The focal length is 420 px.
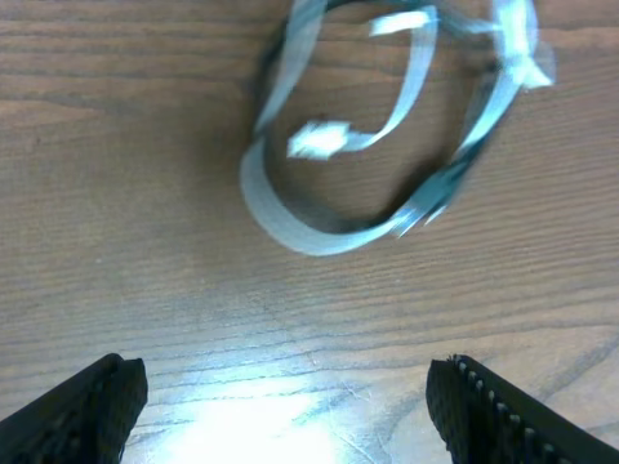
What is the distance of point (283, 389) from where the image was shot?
0.240 meters

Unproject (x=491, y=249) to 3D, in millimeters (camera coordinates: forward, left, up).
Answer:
(269, -115, -11)

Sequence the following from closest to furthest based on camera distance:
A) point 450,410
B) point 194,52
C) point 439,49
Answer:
point 450,410 < point 194,52 < point 439,49

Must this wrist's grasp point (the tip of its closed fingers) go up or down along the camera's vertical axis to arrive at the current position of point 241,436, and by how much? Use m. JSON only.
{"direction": "down", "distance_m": 0.082}

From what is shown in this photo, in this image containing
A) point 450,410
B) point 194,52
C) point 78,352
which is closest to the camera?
point 450,410

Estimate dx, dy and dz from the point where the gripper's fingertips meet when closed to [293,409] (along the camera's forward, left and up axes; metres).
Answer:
(0.145, 0.004, -0.068)

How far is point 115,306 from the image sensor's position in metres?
0.229

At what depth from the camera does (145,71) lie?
0.243 m

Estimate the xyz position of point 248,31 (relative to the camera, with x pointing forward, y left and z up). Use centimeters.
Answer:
(25.5, 3.8, 12.3)

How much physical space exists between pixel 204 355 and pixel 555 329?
0.219 m

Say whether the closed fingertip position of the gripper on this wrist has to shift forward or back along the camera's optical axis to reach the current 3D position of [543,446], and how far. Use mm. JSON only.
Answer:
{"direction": "back", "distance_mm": 32}

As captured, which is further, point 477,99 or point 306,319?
point 477,99

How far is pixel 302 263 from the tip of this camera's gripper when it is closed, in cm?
15.4

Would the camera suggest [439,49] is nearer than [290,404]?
No

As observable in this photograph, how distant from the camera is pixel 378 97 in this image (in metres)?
0.265

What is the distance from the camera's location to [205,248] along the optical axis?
240mm

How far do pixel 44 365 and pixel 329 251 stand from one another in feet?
0.561

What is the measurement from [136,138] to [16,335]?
0.418ft

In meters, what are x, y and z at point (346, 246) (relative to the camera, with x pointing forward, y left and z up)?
(0.254, -0.022, -0.009)

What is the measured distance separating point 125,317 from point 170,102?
0.418 ft

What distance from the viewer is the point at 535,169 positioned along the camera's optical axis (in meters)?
0.278

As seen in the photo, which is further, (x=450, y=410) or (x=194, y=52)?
(x=194, y=52)

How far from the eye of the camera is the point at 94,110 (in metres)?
0.236

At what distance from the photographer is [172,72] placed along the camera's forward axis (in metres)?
0.245

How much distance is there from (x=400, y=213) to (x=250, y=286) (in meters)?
0.101

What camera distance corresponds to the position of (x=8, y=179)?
225 mm

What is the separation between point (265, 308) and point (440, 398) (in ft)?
0.499
